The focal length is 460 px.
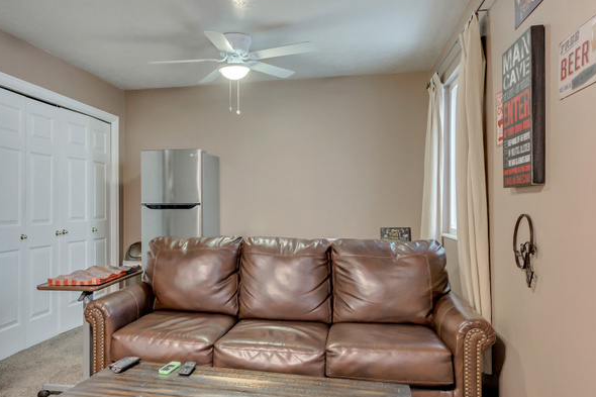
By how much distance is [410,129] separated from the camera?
15.9 ft

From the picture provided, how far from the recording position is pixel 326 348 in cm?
240

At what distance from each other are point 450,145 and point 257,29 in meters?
1.88

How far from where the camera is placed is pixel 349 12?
129 inches

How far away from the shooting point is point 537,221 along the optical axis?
200 cm

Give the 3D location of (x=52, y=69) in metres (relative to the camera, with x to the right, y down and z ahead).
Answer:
(-2.19, -1.15, 3.86)

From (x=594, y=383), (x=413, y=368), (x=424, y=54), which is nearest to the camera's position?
(x=594, y=383)

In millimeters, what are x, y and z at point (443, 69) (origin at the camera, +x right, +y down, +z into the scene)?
(1170, -1064, 4006)

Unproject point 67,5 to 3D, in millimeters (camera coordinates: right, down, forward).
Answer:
(-1525, -1275, 2878)

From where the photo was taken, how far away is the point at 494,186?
8.41 ft

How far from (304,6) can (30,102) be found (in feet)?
7.82

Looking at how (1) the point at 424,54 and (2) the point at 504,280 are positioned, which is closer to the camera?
(2) the point at 504,280

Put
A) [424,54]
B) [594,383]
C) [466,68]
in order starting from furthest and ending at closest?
[424,54] > [466,68] > [594,383]

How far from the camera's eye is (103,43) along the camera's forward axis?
3603 mm

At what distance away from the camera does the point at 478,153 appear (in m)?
2.65

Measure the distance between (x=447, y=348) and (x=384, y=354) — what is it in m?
0.31

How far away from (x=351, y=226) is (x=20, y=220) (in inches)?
123

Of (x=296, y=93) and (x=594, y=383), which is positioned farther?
(x=296, y=93)

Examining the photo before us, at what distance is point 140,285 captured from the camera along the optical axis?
3029 millimetres

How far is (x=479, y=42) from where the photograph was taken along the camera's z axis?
2.71 meters

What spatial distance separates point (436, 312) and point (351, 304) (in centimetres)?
48

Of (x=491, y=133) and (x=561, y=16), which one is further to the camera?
(x=491, y=133)

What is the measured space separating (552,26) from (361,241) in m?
1.62
